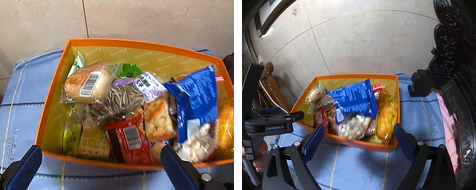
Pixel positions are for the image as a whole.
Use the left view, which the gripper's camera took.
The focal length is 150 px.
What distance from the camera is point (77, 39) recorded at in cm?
25.9

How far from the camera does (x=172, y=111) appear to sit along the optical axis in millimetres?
210

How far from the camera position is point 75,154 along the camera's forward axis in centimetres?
20.2

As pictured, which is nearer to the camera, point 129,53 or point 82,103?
point 82,103

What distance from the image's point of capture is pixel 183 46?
37.1 centimetres

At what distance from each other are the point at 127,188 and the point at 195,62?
295 millimetres

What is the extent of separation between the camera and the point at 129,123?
192 mm

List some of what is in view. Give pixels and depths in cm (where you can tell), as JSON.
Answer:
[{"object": "barcode label", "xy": [88, 85], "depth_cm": 19.1}, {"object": "red packet", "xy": [129, 139], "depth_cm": 18.6}, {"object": "orange box", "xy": [102, 160]}]

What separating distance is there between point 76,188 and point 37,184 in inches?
3.34

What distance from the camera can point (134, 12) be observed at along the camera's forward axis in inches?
11.32

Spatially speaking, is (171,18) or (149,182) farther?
(171,18)

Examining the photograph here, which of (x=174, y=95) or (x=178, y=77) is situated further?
(x=178, y=77)

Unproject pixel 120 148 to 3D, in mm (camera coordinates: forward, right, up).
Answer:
(189, 6, -72)

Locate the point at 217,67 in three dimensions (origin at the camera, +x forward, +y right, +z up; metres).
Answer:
(0.274, 0.234, 0.067)

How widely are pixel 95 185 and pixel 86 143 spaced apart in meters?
0.102

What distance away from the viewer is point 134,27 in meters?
0.325

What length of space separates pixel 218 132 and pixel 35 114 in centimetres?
37.7

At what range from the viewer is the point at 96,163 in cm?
15.5
